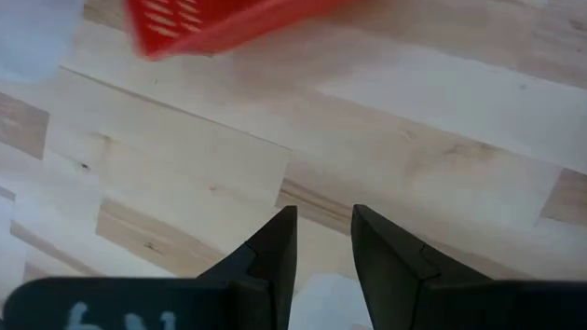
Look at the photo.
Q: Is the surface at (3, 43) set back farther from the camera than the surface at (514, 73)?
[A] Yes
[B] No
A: A
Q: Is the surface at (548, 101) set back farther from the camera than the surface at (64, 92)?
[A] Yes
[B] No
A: B
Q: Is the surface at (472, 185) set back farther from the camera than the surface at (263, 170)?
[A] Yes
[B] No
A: B
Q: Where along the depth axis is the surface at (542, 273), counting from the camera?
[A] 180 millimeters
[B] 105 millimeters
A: A
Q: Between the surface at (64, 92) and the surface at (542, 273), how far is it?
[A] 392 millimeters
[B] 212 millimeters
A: A
